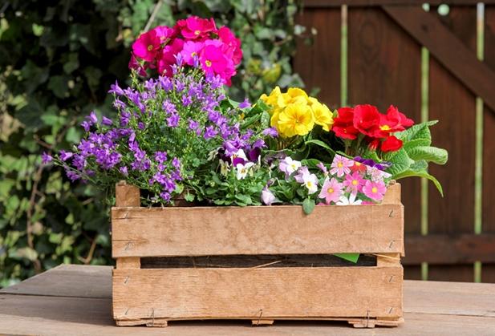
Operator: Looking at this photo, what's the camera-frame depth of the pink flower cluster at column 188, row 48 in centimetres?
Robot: 165 centimetres
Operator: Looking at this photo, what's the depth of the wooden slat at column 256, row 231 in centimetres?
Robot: 157 centimetres
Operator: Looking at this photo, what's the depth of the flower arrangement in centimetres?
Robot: 159 centimetres
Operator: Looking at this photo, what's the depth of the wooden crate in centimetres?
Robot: 159 centimetres
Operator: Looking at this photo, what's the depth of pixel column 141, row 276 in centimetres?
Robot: 159 centimetres
